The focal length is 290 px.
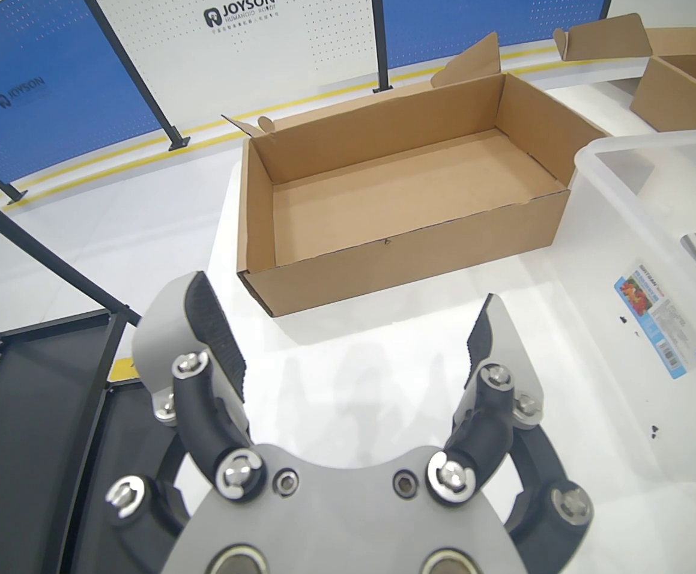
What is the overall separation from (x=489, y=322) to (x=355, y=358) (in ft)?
0.445

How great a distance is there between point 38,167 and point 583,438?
2503 millimetres

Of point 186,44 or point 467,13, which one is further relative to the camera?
point 467,13

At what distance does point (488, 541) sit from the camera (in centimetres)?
5.3

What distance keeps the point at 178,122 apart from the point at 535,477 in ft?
6.657

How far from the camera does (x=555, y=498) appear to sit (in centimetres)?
6.7

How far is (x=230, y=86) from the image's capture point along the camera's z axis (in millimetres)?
1480

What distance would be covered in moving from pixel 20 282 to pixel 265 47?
1642 mm

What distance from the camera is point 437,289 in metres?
0.253

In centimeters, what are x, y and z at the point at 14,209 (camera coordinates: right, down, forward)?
(-210.2, -48.5, 154.3)

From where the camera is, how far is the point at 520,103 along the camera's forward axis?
32.4cm

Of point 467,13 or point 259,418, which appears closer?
point 259,418

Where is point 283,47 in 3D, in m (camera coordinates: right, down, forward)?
(-0.336, -1.255, 1.420)

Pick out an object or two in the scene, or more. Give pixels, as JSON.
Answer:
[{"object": "clear bin", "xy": [614, 163]}, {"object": "barcode sticker", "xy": [657, 326]}]

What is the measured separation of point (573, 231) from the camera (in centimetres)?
21.9

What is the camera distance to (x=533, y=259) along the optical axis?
257 mm

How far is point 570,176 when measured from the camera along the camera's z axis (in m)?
0.288

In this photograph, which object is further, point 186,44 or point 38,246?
point 186,44
